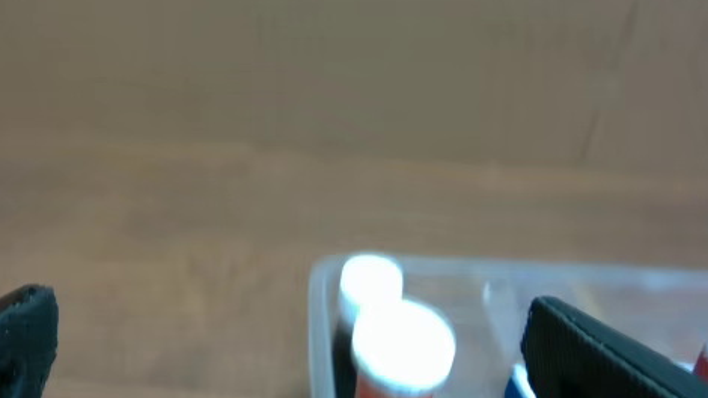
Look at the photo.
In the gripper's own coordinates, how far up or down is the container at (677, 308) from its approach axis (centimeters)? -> down by 22.3 centimeters
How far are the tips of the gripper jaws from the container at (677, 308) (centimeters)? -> 44.6 centimeters
